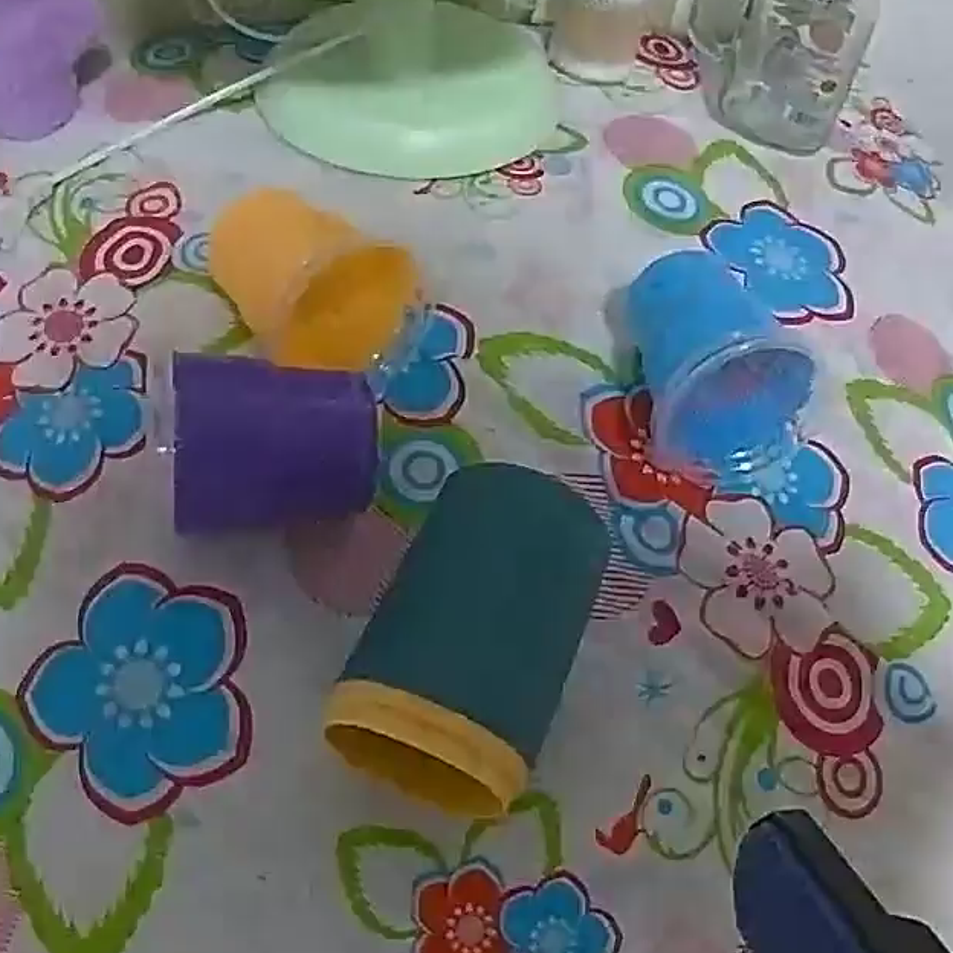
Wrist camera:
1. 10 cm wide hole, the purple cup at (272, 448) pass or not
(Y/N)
Y
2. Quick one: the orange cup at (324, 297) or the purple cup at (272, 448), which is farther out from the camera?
orange cup
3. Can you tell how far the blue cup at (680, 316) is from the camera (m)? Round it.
0.34
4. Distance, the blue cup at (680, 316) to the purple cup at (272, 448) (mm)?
164
